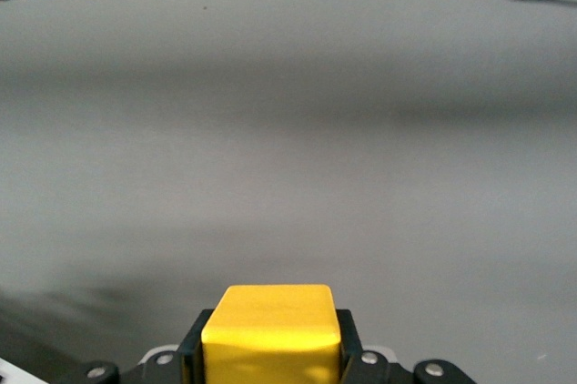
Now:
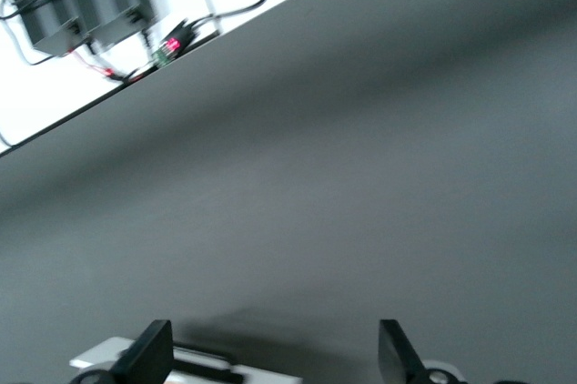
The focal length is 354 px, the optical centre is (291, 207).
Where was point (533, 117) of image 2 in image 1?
[373, 210]
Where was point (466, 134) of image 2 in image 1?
[310, 202]
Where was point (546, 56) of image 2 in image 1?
[402, 157]
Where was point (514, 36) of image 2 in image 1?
[382, 126]
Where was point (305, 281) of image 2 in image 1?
[119, 288]
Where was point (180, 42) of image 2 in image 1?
out of view
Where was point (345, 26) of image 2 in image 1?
[232, 46]
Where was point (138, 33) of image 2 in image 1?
out of view
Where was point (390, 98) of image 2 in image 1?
[253, 139]
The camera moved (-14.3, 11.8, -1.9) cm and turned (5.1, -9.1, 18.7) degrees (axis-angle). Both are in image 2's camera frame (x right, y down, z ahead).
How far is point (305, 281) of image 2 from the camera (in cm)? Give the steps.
Same point in image 1: (119, 288)
Lens distortion: small
With the camera's turn undone = (119, 288) rotated by (-5.1, 9.1, -18.7) degrees = (217, 357)
Shift in x = 217 − 305 = -88 px
Pixels from centre = 217 − 291 = -74 px
Depth = (focal length × move right − pixels from centre × move ahead) ÷ shift = (354 × (-14.3) − (-74) × (-1.9)) ÷ (-88) = (-5062.2 − 140.6) ÷ (-88) = -5202.8 ÷ (-88) = 59.1 cm
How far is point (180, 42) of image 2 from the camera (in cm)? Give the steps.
Same point in image 1: out of view, so can't triangulate
Estimated depth ≈ 58.8 cm
